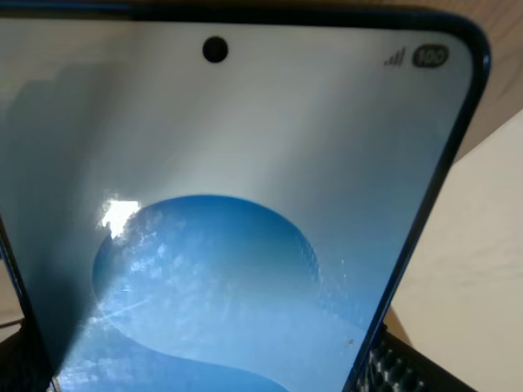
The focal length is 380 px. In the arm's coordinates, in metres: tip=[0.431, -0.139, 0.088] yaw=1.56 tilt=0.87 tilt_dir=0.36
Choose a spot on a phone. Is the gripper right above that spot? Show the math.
Phone: at (211, 146)
Where the gripper would land: (201, 347)
Offset right in the image ≈ 0.014 m
Offset up in the image ≈ 0.042 m
Image right, in the arm's axes = (cos(yaw), sin(yaw)) = (cos(1.56), sin(1.56)) = (0.011, 1.000)
Image up, in the arm's axes = (-sin(yaw), cos(yaw)) = (-1.000, 0.011)
Move = offset right · image right + offset up · image up = 0.014 · (0.011, 1.000) + 0.042 · (-1.000, 0.011) = (-0.042, 0.014) m
Target = tip + move = (0.431, -0.139) + (-0.042, 0.014) = (0.389, -0.125) m
Length of the move = √((-0.042)² + 0.014²) = 0.044 m
Lined up (within 0.02 m)? 0.044 ≥ 0.02, so no
